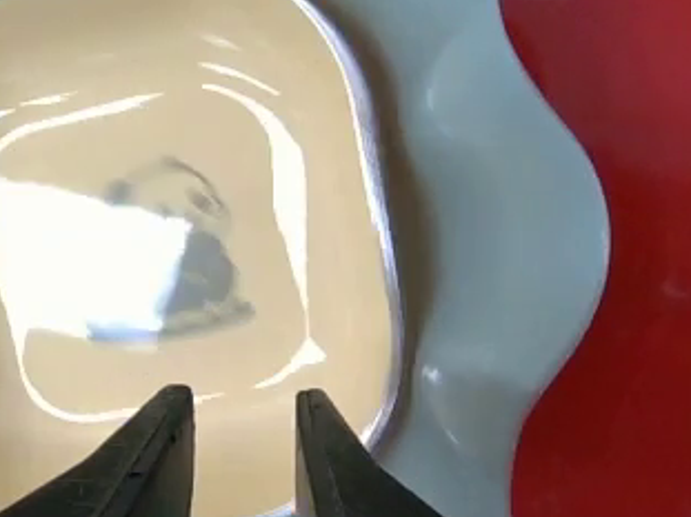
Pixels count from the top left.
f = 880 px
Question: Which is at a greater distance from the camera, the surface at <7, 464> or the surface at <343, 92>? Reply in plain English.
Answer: In this photo, of the surface at <7, 464> and the surface at <343, 92>, the more distant one is the surface at <7, 464>.

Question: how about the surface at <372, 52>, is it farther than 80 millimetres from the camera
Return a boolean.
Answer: true

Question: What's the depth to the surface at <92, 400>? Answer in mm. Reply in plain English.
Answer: The photo places the surface at <92, 400> at a depth of 235 millimetres.

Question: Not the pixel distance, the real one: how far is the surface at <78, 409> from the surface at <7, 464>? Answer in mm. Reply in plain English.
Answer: The direct distance between the surface at <78, 409> and the surface at <7, 464> works out to 24 millimetres.

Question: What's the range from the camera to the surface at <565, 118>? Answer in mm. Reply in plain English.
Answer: The camera's distance to the surface at <565, 118> comes out to 229 millimetres.

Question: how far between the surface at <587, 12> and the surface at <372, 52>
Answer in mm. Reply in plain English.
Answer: The surface at <372, 52> lies at a distance from the surface at <587, 12> of about 71 millimetres.

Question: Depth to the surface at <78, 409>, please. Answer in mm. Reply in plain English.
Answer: The camera sees the surface at <78, 409> at a depth of 235 millimetres.

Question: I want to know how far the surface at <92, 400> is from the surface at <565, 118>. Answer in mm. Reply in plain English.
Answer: The 3D distance between the surface at <92, 400> and the surface at <565, 118> comes to 146 millimetres.

